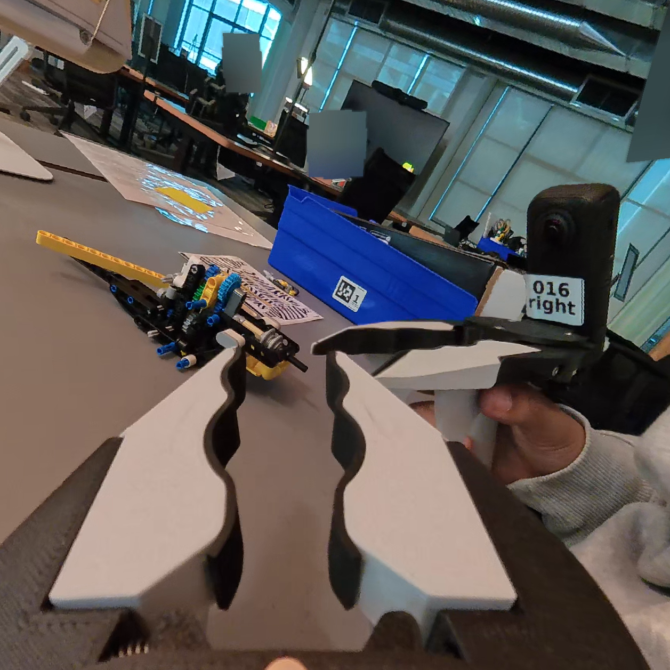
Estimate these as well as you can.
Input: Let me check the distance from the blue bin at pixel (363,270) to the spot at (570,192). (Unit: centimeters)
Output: 29.0
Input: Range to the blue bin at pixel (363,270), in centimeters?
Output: 54.1
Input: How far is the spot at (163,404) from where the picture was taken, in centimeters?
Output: 9.9
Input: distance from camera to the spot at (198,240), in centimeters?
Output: 54.4
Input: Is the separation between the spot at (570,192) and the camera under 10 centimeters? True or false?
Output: false
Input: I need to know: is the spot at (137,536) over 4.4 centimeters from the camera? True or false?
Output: true
